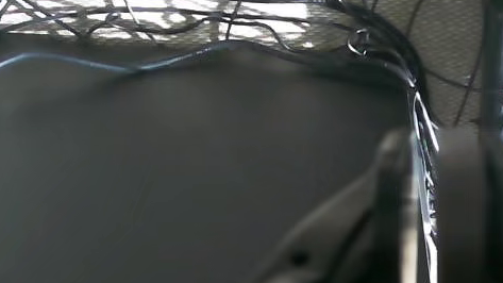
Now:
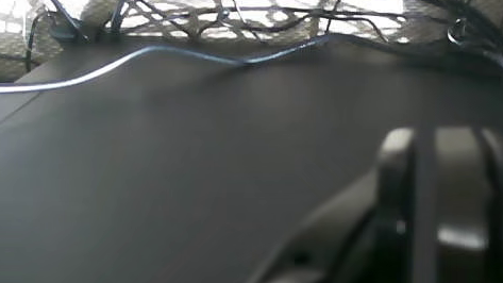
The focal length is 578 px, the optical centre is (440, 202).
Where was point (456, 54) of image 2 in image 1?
[357, 65]
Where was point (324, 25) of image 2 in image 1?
[225, 28]
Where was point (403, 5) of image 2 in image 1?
[306, 11]
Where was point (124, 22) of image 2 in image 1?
[4, 19]
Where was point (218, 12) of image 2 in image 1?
[108, 12]
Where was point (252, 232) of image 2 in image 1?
[122, 272]
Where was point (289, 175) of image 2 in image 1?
[169, 204]
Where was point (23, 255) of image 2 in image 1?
out of view
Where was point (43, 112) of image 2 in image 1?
out of view
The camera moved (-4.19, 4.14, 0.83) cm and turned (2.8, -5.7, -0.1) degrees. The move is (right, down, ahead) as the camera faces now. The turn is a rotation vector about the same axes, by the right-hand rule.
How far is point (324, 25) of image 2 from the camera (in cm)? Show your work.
Match in image 1: (225, 28)
Lens distortion: small
With the camera's turn undone = (225, 28) rotated by (-2.8, 5.7, 0.1) degrees = (291, 63)
Disparity in y = 63 − 25 = 38 px
Pixels from centre = 63 − 202 = -139 px
Depth = (focal length × move down − pixels from centre × move ahead) ÷ disparity = (578 × 4.14 − (-139) × 0.83) ÷ 38 = (2392.92 − (-115.37)) ÷ 38 = 2508.29 ÷ 38 = 66.0 cm
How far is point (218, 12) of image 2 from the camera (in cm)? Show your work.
Match in image 1: (108, 12)
Lens distortion: small
With the camera's turn undone = (108, 12) rotated by (-2.8, 5.7, 0.1) degrees = (185, 51)
Disparity in y = 51 − 12 = 39 px
Pixels from centre = 51 − 202 = -151 px
Depth = (focal length × move down − pixels from centre × move ahead) ÷ disparity = (578 × 4.14 − (-151) × 0.83) ÷ 39 = (2392.92 − (-125.33)) ÷ 39 = 2518.25 ÷ 39 = 64.6 cm
